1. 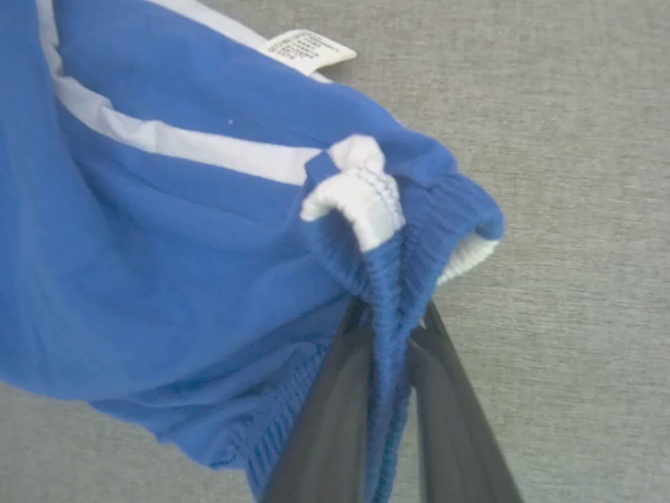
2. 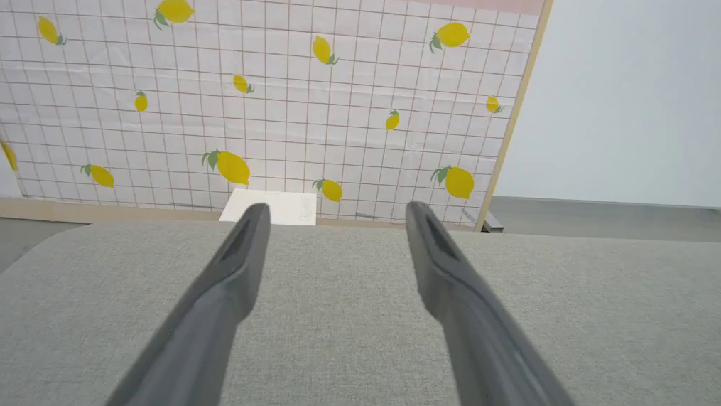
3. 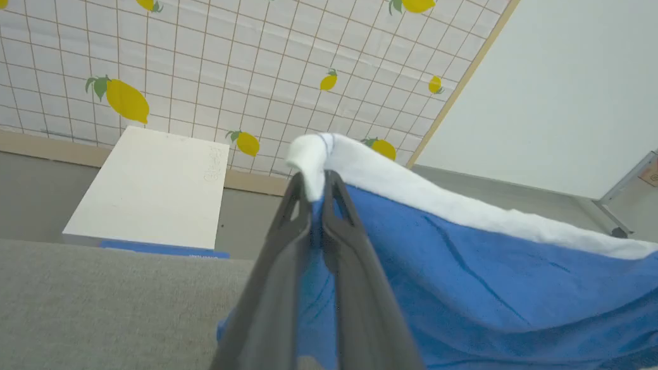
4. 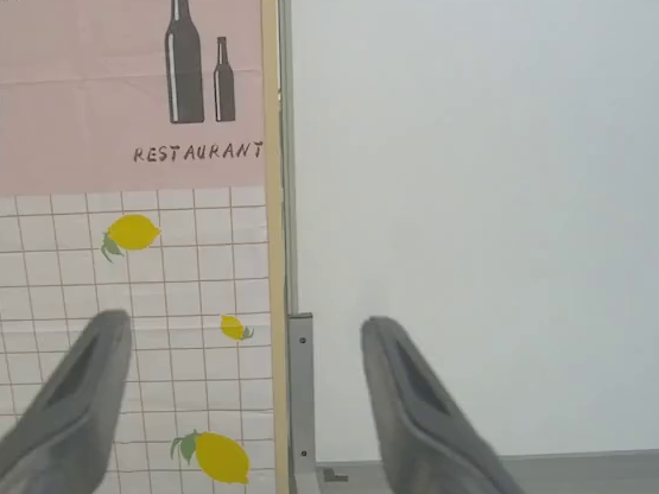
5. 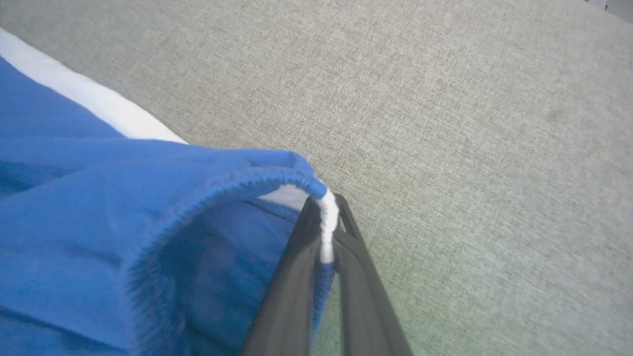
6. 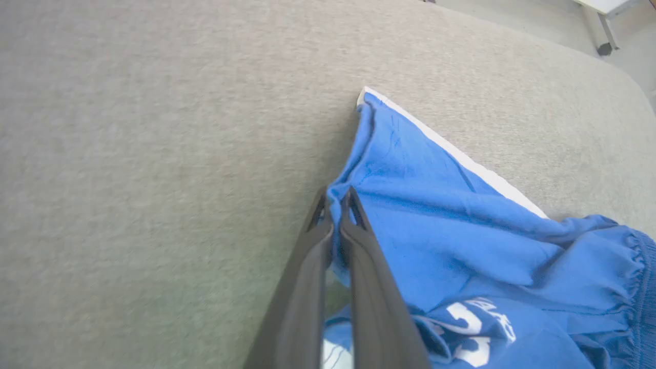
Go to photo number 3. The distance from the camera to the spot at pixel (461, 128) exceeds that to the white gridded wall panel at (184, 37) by five hundred ten millimetres.
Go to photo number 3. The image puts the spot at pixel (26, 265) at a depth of two hundred seven millimetres.
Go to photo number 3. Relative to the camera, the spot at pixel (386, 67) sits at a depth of six hundred forty-eight millimetres.
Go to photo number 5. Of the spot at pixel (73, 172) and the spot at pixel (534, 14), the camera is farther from the spot at pixel (534, 14).
